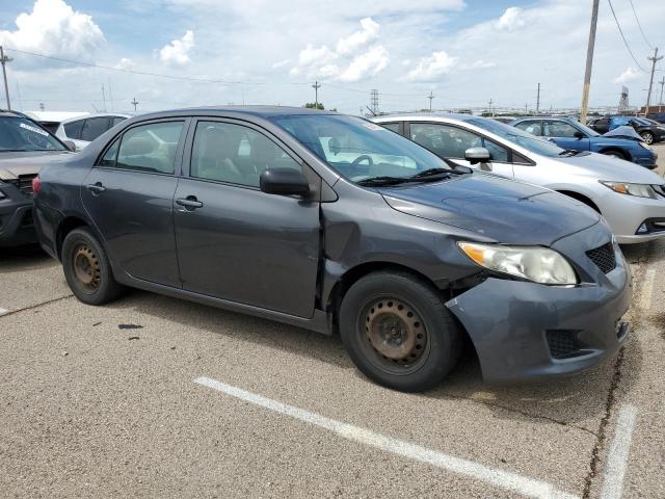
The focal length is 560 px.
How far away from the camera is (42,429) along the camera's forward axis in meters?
2.89

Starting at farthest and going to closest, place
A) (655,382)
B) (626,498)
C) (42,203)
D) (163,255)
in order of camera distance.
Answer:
(42,203) > (163,255) > (655,382) > (626,498)

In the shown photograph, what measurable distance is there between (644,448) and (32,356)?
3.70m

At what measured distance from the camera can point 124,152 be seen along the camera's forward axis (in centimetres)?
439

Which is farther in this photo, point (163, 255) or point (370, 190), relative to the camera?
point (163, 255)

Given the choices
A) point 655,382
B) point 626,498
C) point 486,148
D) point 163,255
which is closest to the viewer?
point 626,498

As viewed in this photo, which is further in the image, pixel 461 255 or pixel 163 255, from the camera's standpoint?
pixel 163 255

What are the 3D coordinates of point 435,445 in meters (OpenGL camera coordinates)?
(0.50, -0.94, -2.69)

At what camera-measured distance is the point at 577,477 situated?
2424mm

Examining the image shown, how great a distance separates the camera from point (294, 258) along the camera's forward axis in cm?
337

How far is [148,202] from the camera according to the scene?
4016 mm

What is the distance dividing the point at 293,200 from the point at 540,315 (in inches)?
61.1

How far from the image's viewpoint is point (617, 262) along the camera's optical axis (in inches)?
127

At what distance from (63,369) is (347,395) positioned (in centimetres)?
185

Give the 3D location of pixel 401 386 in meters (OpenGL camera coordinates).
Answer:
(0.39, -0.77, -3.13)

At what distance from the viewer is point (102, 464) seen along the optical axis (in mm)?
2592

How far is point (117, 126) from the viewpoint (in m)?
4.57

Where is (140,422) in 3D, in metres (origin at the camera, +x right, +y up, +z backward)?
(-1.01, -0.91, -2.94)

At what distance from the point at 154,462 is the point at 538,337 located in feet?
6.34

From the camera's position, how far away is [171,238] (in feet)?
12.9

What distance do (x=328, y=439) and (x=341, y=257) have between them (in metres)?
1.01

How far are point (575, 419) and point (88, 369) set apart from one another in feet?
9.49
